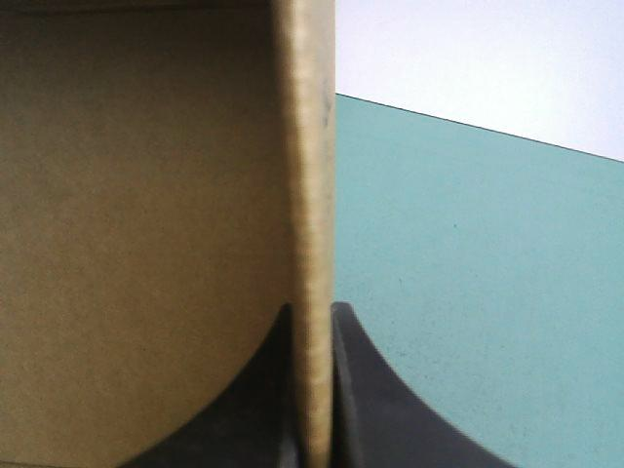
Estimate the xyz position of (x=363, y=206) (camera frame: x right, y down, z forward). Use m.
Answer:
(0.055, -0.005, 0.507)

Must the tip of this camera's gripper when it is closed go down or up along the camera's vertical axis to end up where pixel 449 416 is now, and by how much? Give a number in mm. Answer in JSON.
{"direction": "down", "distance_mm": 143}

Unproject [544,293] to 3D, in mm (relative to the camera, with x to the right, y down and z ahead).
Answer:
(229, 81, 474)

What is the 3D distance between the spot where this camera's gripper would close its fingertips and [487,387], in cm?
36.3

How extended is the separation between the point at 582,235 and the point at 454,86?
219 millimetres

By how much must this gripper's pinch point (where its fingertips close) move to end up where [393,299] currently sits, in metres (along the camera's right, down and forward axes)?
(0.078, 0.052, 0.337)

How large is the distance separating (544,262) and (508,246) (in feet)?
0.124

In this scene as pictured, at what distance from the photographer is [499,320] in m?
0.459

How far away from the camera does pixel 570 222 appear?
0.516m

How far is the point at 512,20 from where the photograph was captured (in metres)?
0.583

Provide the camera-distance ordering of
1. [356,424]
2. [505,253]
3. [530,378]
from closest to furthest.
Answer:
[356,424], [530,378], [505,253]

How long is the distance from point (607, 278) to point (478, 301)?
5.50 inches

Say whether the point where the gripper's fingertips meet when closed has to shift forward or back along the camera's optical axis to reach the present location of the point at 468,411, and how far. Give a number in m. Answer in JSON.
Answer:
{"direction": "forward", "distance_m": 0.294}

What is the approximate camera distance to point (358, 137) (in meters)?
0.550

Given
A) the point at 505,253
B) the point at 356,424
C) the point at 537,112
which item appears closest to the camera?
the point at 356,424

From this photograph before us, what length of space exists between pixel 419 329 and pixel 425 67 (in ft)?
1.035

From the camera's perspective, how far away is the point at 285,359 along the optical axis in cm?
9.1

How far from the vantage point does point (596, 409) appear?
0.424m

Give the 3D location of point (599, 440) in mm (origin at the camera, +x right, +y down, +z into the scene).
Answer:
(246, 195, 412)

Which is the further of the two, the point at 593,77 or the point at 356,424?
the point at 593,77

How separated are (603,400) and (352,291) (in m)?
0.238

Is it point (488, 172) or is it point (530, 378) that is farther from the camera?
point (488, 172)

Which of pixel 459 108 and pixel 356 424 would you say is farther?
pixel 459 108

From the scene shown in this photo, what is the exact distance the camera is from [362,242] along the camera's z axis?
48.6 cm

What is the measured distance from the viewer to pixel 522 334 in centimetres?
45.3

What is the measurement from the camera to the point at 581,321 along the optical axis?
0.464 metres

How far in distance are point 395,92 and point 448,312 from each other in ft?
0.889
